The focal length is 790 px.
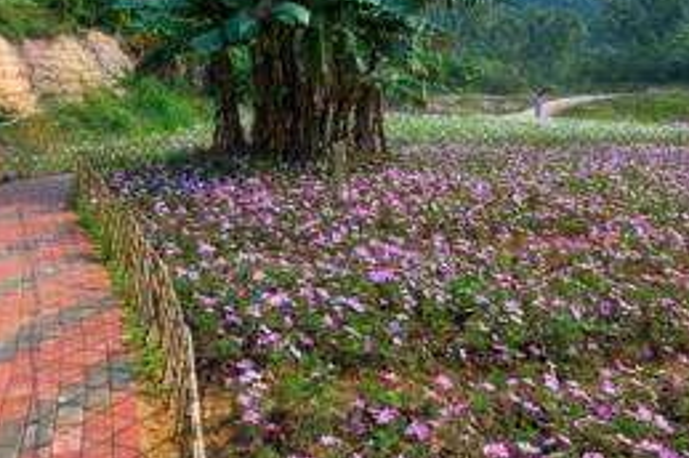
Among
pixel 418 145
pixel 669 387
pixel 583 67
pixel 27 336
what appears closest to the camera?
pixel 669 387

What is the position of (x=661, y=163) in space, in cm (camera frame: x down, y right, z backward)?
(-111, 516, -1278)

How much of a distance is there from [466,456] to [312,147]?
8043mm

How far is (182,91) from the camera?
26715 millimetres

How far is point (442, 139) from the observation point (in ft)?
58.5

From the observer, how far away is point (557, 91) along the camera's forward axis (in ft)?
156

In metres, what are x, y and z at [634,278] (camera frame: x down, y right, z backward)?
(0.37, 2.40, -6.66)

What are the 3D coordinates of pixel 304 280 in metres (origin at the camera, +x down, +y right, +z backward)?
(0.36, -0.30, -6.22)

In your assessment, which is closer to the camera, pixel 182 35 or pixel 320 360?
pixel 320 360

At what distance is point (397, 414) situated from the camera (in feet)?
14.4

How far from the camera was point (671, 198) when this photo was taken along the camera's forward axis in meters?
9.62

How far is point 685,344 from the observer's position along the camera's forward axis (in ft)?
18.6

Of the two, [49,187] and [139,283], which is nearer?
[139,283]

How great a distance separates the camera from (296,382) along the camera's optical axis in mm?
4707

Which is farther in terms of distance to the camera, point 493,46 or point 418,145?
point 493,46

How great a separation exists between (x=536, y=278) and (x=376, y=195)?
3.25 m

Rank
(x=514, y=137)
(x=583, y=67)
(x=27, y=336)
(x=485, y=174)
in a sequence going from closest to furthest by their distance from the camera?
(x=27, y=336)
(x=485, y=174)
(x=514, y=137)
(x=583, y=67)

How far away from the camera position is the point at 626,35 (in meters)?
59.2

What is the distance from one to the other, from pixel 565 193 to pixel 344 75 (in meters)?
3.69

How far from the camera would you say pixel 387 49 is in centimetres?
1212

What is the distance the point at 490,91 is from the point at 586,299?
44.1m

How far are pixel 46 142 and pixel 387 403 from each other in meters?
15.6

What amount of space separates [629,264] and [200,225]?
13.5 feet
